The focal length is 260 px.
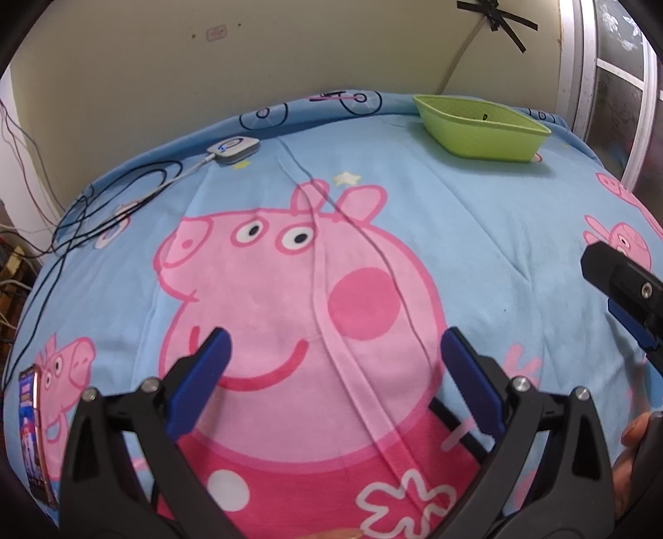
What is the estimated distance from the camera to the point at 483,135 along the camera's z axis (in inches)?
8.85

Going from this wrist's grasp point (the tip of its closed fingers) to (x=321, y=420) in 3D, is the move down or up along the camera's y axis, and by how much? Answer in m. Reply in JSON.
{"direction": "down", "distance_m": 0.039}

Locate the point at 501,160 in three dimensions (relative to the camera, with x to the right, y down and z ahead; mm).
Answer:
(210, -130, 253)

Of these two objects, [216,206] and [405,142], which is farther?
[405,142]

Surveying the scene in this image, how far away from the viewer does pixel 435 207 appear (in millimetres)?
197

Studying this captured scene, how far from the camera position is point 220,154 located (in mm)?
318

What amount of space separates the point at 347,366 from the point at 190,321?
0.107 m

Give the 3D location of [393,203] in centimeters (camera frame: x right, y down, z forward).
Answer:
(4.9, -5.0, 20.6)

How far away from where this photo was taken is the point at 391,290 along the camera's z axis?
0.488 ft

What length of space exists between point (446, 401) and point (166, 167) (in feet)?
1.606

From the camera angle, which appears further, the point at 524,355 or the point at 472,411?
the point at 524,355

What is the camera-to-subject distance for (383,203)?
207 mm

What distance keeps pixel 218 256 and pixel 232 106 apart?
1.028 ft

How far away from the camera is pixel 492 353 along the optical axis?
0.367 feet

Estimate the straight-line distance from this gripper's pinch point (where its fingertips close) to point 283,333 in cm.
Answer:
2.9

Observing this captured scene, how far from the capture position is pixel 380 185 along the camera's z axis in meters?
0.226

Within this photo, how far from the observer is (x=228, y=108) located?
0.348 meters

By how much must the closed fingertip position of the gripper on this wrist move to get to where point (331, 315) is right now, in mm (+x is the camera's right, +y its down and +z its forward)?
(-2, -5, 12)

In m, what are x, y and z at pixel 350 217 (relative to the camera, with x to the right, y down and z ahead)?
(0.012, -0.036, 0.199)

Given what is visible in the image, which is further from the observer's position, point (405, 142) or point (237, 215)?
point (405, 142)

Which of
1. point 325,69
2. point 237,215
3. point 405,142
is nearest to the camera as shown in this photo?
point 237,215

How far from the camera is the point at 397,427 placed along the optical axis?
9.7 centimetres

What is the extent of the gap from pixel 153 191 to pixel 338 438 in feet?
1.240

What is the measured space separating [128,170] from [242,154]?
27.8 cm

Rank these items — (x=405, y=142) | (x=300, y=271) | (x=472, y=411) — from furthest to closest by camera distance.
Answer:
(x=405, y=142), (x=300, y=271), (x=472, y=411)

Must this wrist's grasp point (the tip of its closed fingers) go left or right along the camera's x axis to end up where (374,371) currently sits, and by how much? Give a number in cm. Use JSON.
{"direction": "right", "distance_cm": 2.0}

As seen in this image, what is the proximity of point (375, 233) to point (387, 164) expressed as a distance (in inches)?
4.41
